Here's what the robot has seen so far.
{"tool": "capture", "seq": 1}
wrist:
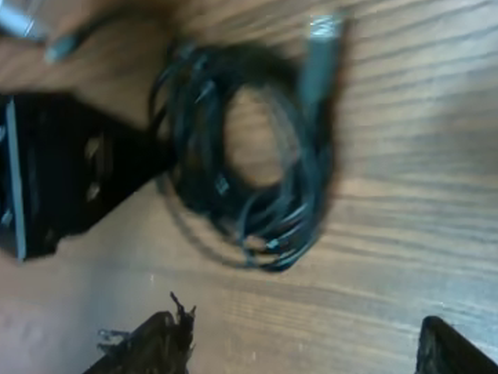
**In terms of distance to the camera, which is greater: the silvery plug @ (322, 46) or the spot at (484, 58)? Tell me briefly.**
Farther: the silvery plug @ (322, 46)

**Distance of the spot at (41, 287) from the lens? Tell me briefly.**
Roughly 46.1 cm from the viewpoint.

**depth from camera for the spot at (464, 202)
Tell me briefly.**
I'd say 20.6 cm.

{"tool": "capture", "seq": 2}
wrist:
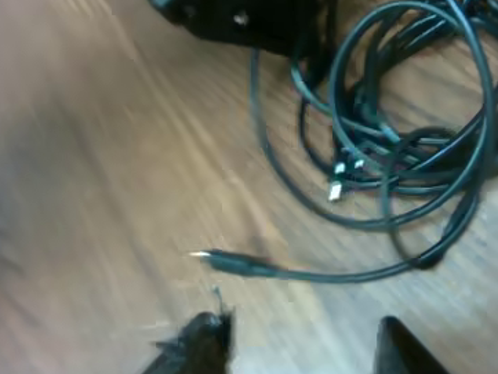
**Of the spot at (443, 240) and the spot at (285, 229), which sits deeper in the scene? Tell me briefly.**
The more distant is the spot at (285, 229).

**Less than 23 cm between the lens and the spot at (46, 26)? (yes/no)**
no

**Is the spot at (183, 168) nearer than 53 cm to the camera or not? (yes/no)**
yes

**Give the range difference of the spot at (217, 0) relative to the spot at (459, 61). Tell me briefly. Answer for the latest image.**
-4.2 cm.

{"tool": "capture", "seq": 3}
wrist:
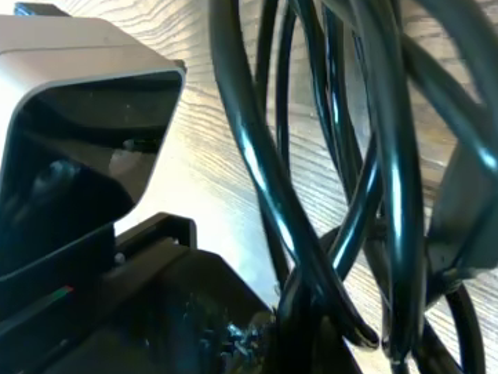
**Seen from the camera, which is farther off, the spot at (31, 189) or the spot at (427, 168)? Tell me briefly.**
It's the spot at (427, 168).

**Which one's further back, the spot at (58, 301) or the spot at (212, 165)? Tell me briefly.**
The spot at (212, 165) is the farther one.

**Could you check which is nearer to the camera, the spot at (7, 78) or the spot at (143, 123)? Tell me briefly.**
It looks like the spot at (7, 78) is nearer.

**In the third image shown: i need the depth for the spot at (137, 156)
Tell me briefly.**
I'd say 10.4 cm.

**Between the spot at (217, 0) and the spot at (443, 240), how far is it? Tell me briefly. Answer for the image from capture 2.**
Somewhere around 13.6 cm.

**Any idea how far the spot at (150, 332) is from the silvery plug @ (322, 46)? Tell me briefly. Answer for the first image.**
My estimate is 17.8 cm.

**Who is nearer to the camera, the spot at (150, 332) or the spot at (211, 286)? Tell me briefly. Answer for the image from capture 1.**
Pretty sure it's the spot at (150, 332).

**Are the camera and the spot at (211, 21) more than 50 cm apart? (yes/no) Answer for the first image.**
no

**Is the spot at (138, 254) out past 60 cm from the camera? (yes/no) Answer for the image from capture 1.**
no

